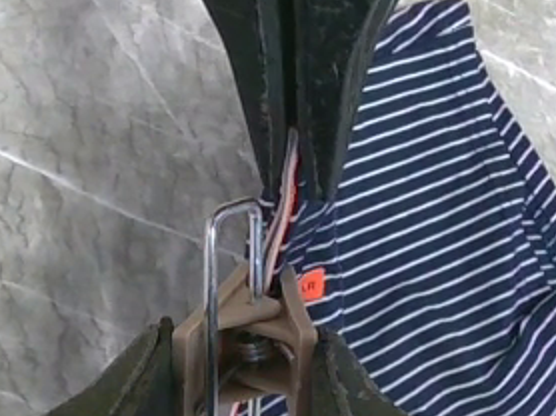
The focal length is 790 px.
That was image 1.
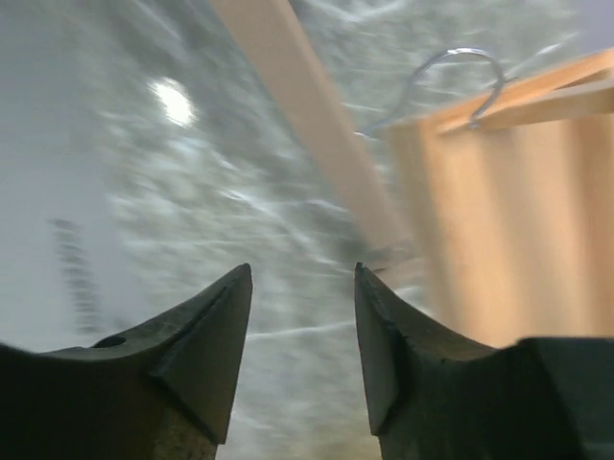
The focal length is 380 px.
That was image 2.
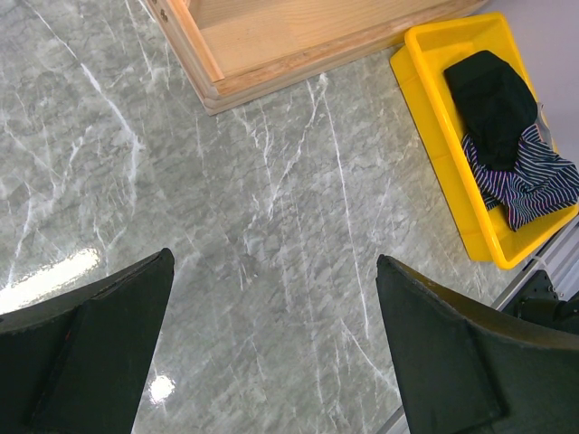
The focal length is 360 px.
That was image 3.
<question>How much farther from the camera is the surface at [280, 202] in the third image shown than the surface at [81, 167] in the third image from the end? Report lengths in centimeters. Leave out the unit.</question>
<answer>15.2</answer>
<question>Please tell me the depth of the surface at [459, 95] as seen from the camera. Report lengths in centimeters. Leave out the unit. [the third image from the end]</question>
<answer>32.4</answer>
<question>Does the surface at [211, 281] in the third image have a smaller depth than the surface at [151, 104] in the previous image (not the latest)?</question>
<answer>no</answer>
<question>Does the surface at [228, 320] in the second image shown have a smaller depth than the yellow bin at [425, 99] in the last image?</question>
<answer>yes</answer>
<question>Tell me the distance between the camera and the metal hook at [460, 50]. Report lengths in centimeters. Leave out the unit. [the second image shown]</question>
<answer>33.7</answer>
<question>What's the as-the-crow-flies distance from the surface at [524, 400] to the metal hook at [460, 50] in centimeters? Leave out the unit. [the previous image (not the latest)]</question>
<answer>36.6</answer>
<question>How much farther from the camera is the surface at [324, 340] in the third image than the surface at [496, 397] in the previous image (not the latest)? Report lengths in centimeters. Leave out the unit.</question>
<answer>38.9</answer>
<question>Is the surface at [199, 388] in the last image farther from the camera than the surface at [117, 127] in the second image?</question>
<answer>yes</answer>
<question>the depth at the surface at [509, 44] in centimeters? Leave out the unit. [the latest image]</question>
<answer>59.6</answer>
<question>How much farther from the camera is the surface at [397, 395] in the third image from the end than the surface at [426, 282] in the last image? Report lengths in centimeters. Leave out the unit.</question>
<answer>17.2</answer>
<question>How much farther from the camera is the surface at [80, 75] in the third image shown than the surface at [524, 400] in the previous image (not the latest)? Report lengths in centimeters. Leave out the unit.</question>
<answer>31.9</answer>
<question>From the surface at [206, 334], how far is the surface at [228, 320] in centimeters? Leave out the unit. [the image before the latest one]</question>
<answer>2.2</answer>
